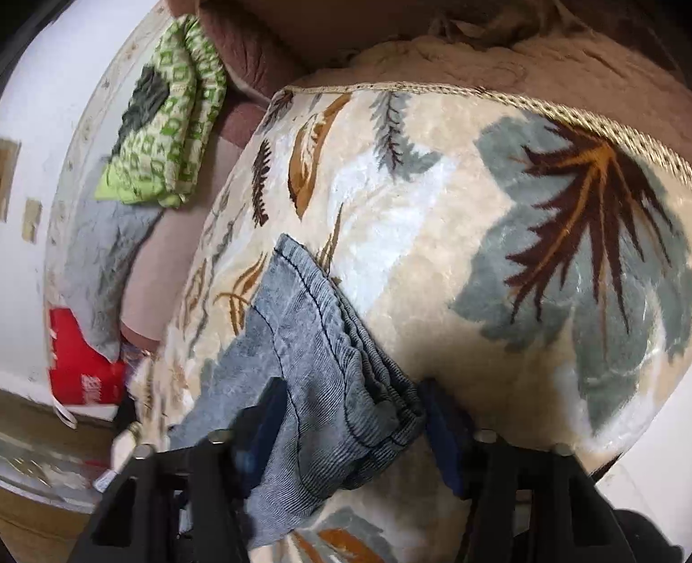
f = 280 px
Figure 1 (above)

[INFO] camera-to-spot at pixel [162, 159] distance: 0.438 meters
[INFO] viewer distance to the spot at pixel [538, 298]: 0.089 meters
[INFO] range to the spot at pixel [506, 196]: 0.109 meters
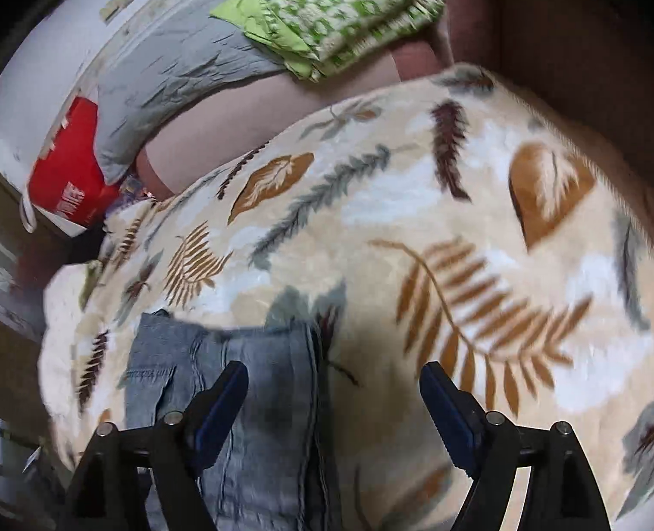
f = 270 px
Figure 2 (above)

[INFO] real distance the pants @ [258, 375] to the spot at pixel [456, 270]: 0.172 meters
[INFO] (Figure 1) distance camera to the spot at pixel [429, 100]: 0.164 meters
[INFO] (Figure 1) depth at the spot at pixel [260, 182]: 0.372 meters
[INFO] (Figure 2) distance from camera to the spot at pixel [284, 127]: 0.513 meters
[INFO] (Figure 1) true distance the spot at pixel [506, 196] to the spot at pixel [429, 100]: 0.108 meters
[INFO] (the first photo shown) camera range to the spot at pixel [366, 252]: 0.162 meters
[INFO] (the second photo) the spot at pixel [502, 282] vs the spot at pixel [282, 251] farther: The spot at pixel [282, 251]
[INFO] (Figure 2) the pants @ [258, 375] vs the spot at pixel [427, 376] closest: The spot at pixel [427, 376]
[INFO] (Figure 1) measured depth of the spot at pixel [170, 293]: 0.661 meters
